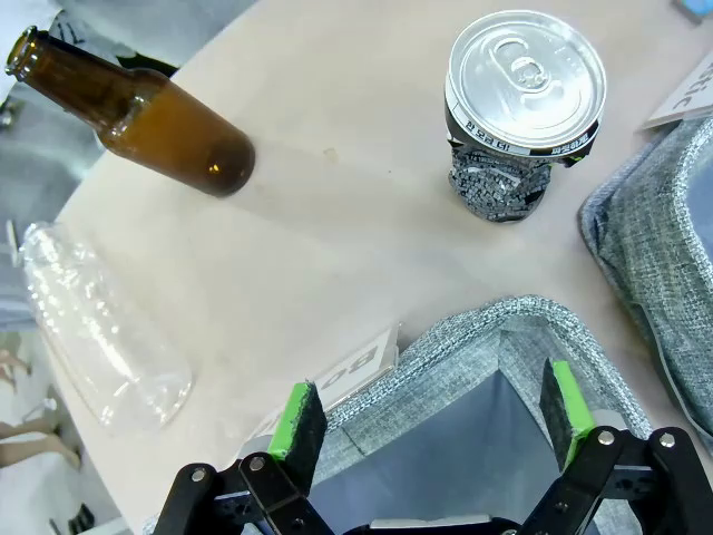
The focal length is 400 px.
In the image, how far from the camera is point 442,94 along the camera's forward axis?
9.77 inches

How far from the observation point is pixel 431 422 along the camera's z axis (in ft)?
0.741

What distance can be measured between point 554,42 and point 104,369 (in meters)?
0.381

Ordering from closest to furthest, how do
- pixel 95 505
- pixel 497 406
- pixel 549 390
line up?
1. pixel 549 390
2. pixel 497 406
3. pixel 95 505

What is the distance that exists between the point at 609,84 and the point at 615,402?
0.215 meters

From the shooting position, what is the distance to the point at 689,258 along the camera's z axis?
114 millimetres

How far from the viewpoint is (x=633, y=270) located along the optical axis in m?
0.158

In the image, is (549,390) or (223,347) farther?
(223,347)

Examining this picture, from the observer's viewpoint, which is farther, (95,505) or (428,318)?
(95,505)

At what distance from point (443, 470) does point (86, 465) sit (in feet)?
5.988

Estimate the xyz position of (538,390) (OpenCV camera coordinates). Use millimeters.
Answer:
(101, 65, 202)

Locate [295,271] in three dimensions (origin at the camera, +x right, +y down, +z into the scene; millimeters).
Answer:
(-40, -1, 262)

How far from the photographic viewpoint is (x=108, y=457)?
29.4cm

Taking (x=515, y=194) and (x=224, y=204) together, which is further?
(x=224, y=204)

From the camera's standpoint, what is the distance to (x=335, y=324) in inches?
9.93

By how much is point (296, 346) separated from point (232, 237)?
8.9cm

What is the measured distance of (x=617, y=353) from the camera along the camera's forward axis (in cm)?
20.8

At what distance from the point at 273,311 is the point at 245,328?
0.024m

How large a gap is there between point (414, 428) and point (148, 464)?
0.225 m

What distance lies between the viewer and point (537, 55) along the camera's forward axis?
0.360ft

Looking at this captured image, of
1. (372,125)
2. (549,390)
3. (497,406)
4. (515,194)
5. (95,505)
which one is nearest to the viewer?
(549,390)

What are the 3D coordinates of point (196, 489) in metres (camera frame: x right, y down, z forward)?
(-0.038, 0.052, 0.082)

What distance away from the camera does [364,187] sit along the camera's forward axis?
25.6 centimetres
